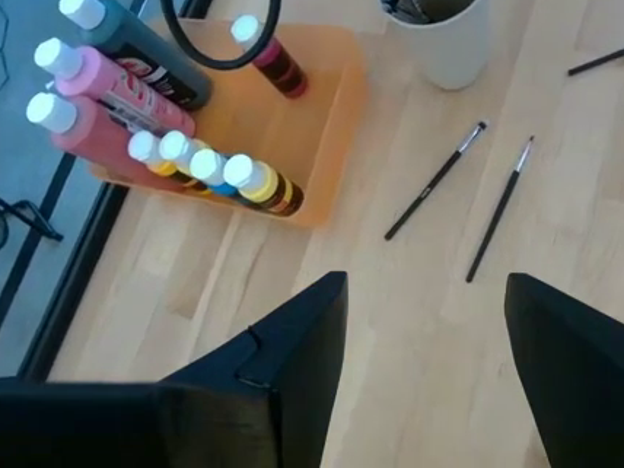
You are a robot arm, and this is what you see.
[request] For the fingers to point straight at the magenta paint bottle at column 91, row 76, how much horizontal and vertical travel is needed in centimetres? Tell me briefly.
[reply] Move 26.3 cm to the left and 2.6 cm up.
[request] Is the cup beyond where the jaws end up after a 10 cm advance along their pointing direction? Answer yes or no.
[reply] Yes.
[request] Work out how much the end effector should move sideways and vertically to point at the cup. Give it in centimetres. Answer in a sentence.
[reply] The move is 3.9 cm to the right and 5.3 cm up.
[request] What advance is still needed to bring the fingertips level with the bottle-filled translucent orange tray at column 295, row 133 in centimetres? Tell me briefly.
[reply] 39.5 cm along the approach axis.
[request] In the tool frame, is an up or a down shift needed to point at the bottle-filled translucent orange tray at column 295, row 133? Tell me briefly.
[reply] Go down.
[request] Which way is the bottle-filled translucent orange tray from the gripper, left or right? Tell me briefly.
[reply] My answer: left.
